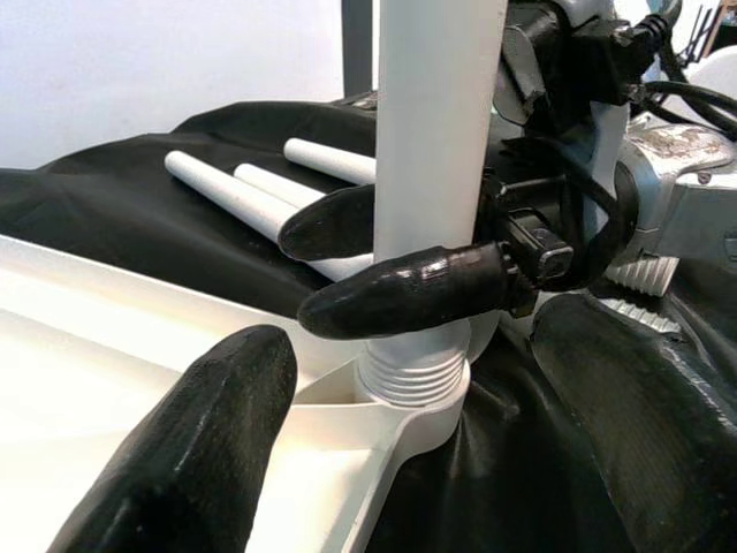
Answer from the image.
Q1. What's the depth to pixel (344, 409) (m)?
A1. It's roughly 0.184m from the lens.

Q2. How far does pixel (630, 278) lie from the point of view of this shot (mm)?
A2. I'd say 285mm.

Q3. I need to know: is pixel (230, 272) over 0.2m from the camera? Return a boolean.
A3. true

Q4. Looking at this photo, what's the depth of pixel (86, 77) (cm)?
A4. Its depth is about 58.7cm.

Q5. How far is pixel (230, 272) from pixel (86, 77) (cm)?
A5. It comes to 46.3cm.

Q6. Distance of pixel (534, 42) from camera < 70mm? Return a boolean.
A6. false

